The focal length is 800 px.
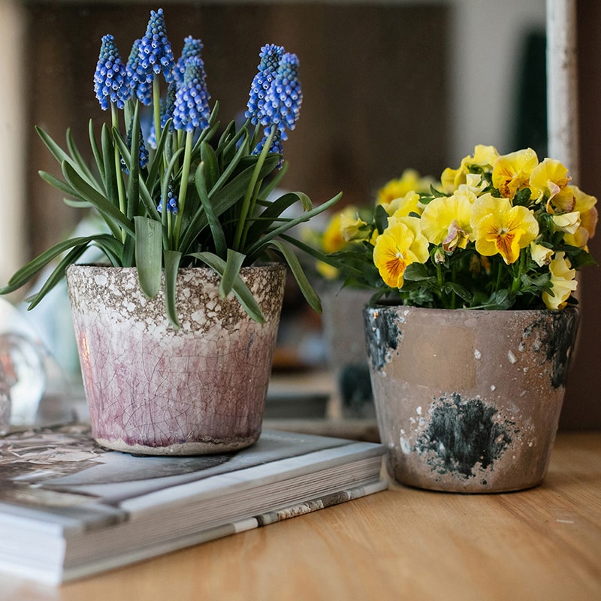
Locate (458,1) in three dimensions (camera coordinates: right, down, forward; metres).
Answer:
(0.21, -0.40, 1.06)

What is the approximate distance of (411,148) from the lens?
42.0 inches

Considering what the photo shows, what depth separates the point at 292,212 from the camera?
1088mm

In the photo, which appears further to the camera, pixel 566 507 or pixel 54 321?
pixel 54 321

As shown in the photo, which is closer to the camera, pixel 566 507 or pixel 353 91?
pixel 566 507

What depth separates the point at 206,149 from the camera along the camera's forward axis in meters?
0.71

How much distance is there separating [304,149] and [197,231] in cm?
37

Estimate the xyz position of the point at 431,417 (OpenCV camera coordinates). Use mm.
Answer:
(123, 110, 752)

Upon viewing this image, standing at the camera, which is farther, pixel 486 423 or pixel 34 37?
pixel 34 37

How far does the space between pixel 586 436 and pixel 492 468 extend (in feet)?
1.11

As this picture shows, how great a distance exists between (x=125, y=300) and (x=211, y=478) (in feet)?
0.59

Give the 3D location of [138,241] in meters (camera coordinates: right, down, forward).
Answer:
(-0.14, -0.05, 0.68)

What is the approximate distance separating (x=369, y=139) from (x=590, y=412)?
464mm

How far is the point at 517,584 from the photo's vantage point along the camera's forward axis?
0.55m

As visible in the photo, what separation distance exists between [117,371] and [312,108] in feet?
1.62

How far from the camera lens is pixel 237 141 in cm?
77

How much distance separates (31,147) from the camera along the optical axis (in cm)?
109

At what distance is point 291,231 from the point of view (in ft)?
3.57

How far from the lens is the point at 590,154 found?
1.03 meters

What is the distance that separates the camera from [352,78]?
1.07 m

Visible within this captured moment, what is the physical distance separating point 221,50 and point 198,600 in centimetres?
76
